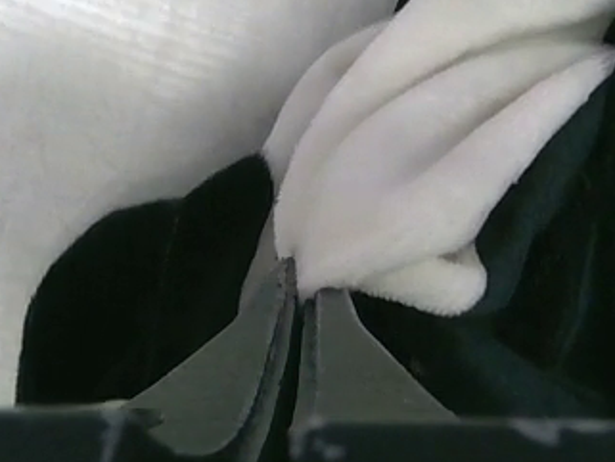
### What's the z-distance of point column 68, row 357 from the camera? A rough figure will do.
24 cm

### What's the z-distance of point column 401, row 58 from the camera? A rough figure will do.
18 cm

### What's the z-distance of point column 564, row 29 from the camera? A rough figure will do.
18 cm

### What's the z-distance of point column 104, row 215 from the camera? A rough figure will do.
25 cm

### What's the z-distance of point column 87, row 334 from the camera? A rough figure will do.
24 cm

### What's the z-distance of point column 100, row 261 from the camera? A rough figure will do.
24 cm

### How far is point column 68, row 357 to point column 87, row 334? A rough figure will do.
1 cm

